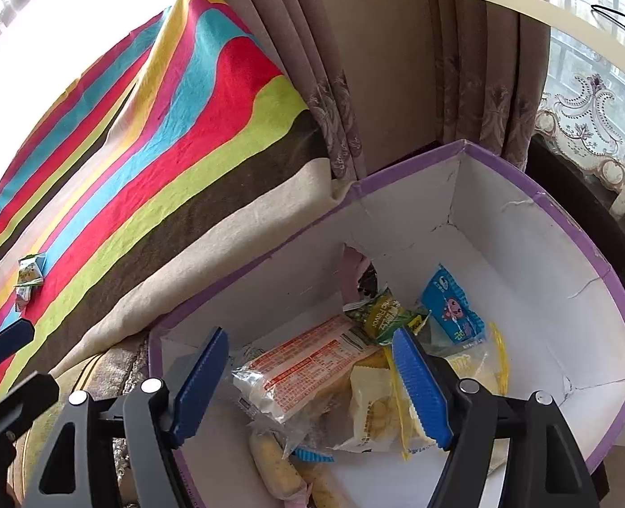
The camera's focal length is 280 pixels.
Can you tell how far point (359,427) is from the camera? Reply in plain English.
Answer:
Roughly 17.0cm.
So is point (320,294) further from the camera than 44cm, would you say? Return a boolean.
Answer:
False
What's the distance to point (207,383) from the camera position? Reply in plain English.
Answer:
It's 8.7cm away.
Could you check which is nearer to the camera, point (426,232) or point (227,158)? Reply in plain English.
Answer:
I'd say point (227,158).
